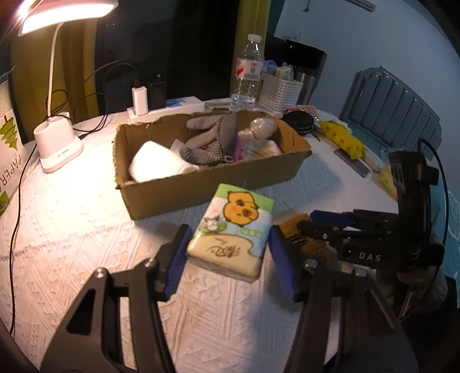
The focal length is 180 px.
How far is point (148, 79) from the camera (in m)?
0.307
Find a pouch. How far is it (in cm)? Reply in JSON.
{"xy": [290, 229], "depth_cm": 18.9}
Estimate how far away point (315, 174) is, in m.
0.309
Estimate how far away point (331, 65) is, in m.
1.418
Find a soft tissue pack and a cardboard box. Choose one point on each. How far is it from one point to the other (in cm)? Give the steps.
Soft tissue pack: pixel (234, 229), depth ≈ 10.7 cm
Cardboard box: pixel (212, 180), depth ≈ 18.6 cm
Offset across the image ≈ 3.8 cm
Depth offset = 18.6 - 10.7 = 7.9 cm
Distance = √(offset across the image² + depth offset²) = √(3.8² + 7.9²) = 8.8 cm
